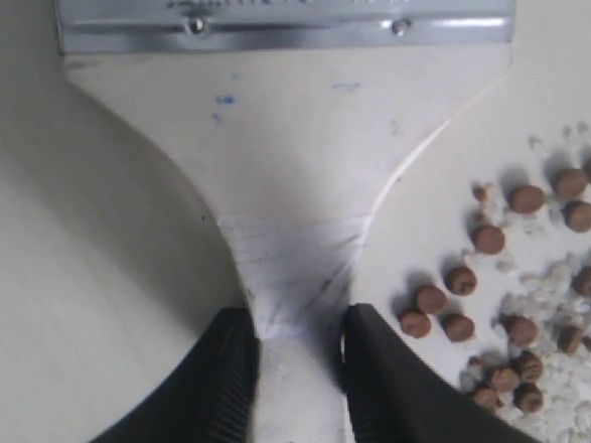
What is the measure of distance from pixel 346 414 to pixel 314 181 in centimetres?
5.7

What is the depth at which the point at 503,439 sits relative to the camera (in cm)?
6.7

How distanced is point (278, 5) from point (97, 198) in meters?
0.062

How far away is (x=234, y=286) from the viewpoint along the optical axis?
124mm

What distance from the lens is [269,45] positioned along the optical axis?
3.46 inches

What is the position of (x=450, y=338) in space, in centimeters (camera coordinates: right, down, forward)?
(4.0, 3.0, 13.0)

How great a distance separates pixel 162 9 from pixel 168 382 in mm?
64

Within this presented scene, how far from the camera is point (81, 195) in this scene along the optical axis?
4.52 inches

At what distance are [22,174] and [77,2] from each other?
46mm

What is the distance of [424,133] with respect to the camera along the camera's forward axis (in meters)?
0.095

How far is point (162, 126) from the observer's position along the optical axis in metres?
0.095

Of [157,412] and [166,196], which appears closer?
[157,412]

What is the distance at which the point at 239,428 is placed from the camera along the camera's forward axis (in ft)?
0.339

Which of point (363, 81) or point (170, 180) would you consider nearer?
point (363, 81)

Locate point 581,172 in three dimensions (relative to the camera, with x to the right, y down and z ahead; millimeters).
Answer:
(69, -12, 122)

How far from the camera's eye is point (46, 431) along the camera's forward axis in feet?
0.423
